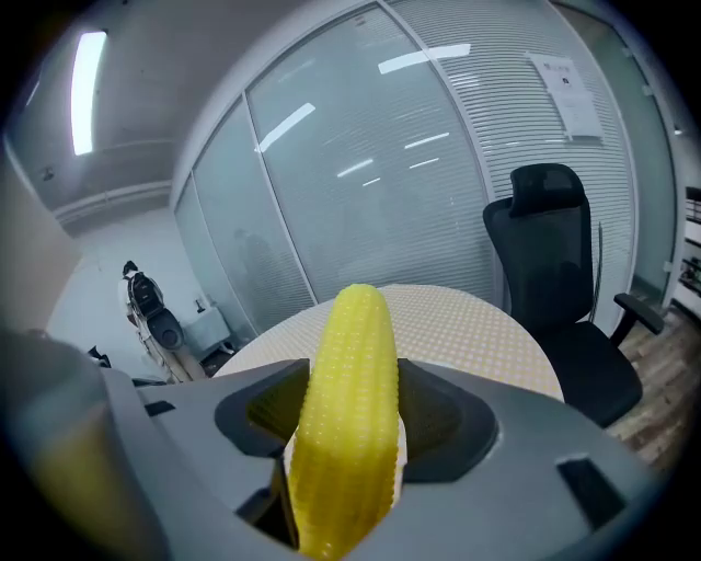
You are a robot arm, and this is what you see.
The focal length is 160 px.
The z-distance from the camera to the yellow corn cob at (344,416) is 0.07 m.
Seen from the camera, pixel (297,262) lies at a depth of 1.05 m.
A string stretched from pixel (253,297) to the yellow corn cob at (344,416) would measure 1.64 m.
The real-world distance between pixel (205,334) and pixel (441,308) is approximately 2.66 m.
